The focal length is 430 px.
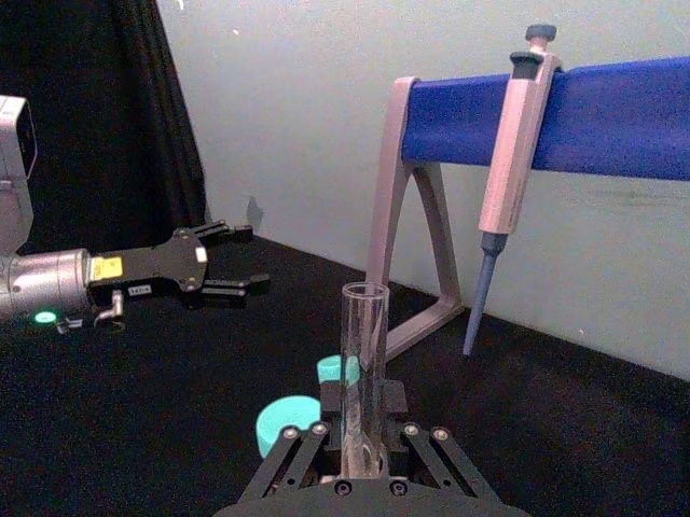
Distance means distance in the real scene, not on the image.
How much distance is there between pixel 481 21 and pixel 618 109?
0.219 metres

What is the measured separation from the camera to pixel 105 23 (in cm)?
83.2

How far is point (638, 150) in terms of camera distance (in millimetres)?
251

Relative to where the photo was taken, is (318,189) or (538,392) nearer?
(538,392)

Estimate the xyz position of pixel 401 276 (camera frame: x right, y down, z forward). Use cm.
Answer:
(8.5, 2.5, 61.3)

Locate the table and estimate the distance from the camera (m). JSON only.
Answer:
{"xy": [232, 264], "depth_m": 0.742}

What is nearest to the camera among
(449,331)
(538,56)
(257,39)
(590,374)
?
(538,56)

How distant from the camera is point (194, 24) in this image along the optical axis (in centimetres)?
79.4

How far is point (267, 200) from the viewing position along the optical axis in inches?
32.08

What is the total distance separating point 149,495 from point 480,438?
254 millimetres

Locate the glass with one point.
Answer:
(363,377)

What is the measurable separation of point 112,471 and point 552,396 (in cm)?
37.1

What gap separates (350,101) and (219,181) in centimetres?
44.9

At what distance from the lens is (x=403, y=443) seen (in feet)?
0.447

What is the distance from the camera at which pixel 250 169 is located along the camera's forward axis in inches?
32.38

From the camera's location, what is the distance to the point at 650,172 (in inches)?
9.73

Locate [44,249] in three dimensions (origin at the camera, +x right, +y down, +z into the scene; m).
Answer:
(-0.591, -0.019, 0.836)

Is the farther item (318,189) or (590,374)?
(318,189)

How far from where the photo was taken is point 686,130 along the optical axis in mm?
234
